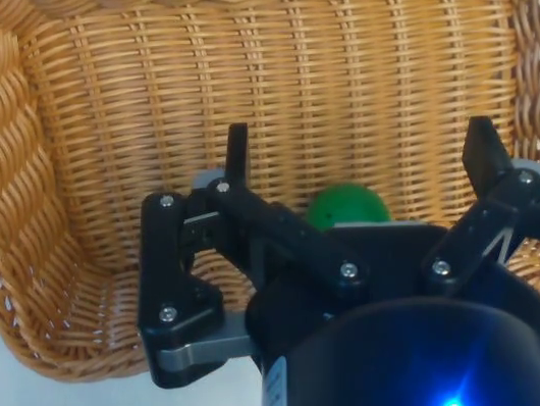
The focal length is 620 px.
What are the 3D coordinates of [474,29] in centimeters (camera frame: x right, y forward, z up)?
(10.5, 32.1, 8.9)

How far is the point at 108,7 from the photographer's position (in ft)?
0.962

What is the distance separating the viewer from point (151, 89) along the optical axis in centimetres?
30.8

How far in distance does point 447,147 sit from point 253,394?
19.1 cm

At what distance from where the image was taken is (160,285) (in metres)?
0.148

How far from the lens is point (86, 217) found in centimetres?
32.4

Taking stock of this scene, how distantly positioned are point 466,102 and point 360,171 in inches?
2.64

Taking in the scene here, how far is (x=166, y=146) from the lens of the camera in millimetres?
318

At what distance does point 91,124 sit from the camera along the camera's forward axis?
0.310 metres

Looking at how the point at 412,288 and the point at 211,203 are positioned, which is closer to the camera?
the point at 412,288

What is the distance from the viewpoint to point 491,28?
0.322 meters

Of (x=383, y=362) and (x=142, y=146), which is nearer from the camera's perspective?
(x=383, y=362)

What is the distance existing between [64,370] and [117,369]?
0.080 ft

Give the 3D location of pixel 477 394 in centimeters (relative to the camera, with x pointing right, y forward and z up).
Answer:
(3.4, 10.2, -3.2)

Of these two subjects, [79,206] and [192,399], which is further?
[192,399]

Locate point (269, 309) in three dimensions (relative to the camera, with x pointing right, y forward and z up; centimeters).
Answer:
(0.0, 13.8, -2.4)

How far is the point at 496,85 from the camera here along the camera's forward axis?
33.2 cm

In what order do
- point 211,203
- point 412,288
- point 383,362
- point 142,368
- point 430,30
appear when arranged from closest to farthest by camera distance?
point 383,362
point 412,288
point 211,203
point 142,368
point 430,30

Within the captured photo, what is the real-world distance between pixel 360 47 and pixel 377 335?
22.8 cm

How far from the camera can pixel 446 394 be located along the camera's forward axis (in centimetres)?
10.1

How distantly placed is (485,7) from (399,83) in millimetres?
56

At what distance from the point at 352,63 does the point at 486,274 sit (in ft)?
0.652

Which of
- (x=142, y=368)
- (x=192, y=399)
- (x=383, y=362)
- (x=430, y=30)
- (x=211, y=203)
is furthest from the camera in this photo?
(x=192, y=399)
